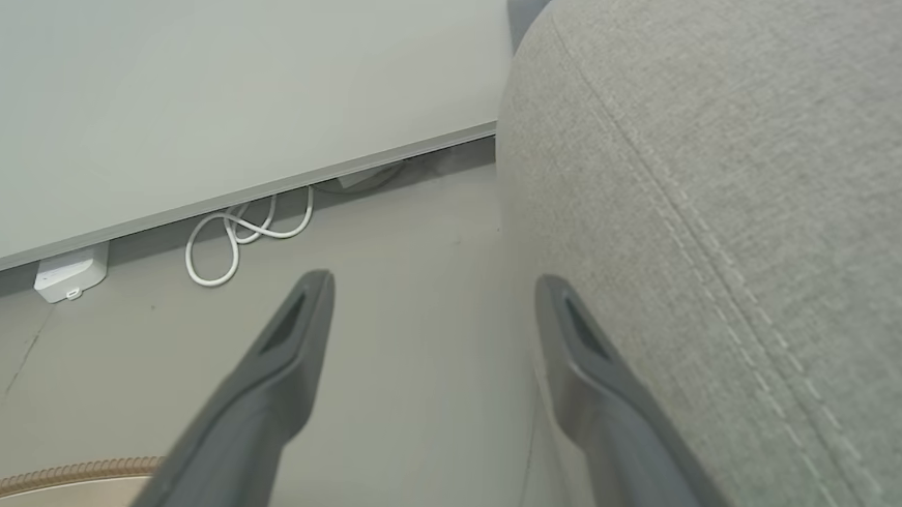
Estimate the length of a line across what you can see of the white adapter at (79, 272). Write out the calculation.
Physical size ≈ 10.6 cm
Endpoints: (33, 286), (106, 265)
Apparent size = √((106 − 33)² + (286 − 265)²) = 76 px
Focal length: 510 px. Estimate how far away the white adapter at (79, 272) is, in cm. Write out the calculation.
Distance = focal length × physical size / apparent size = 510 × 10.6 / 76 = 71.1 cm
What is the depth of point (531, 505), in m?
0.425
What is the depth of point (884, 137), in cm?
12.8
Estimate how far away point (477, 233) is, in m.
0.658
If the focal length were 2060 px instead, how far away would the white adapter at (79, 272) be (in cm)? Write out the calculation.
Distance = focal length × physical size / apparent size = 2060 × 10.6 / 76 = 287.3 cm
